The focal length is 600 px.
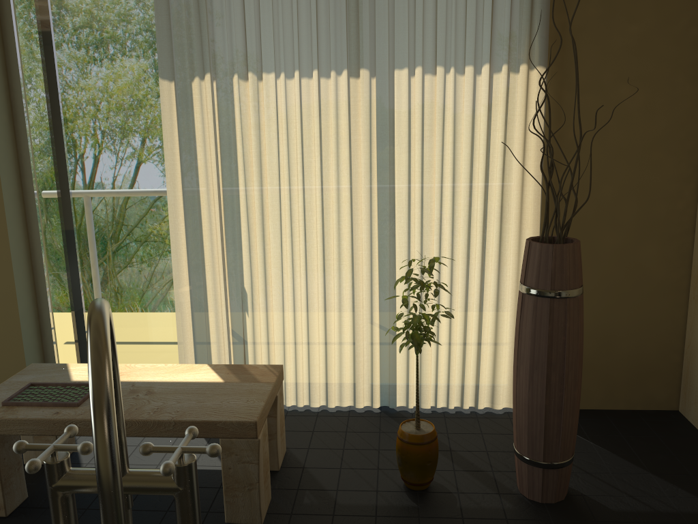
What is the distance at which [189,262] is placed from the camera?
2.94 metres

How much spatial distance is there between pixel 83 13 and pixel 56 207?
3.20 ft

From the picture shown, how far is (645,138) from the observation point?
270cm

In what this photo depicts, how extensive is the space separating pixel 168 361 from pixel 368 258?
1.27m

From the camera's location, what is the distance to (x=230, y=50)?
8.90 feet

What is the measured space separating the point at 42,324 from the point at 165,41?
5.46 ft

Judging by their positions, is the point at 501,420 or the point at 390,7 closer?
the point at 390,7

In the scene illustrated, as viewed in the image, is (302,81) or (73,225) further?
(73,225)

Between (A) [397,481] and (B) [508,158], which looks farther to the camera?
(B) [508,158]

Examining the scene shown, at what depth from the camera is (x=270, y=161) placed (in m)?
2.81

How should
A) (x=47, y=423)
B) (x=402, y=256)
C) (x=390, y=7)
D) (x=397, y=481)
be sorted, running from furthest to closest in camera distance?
1. (x=402, y=256)
2. (x=390, y=7)
3. (x=397, y=481)
4. (x=47, y=423)

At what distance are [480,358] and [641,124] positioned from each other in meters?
1.29

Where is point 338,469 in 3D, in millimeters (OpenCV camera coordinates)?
(-44, 894, 2492)

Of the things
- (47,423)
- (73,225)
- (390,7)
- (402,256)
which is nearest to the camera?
(47,423)

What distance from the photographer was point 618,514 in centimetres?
216

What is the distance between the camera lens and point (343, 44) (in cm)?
268

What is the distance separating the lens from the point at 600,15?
2613 millimetres

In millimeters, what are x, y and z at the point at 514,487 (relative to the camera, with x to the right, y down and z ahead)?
(643, 908, 2341)

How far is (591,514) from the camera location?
7.11 feet

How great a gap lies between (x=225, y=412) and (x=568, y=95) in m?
1.98

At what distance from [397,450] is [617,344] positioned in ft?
4.20

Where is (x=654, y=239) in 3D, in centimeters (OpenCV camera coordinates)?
(141, -6, 278)

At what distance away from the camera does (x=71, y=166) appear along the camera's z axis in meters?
3.09
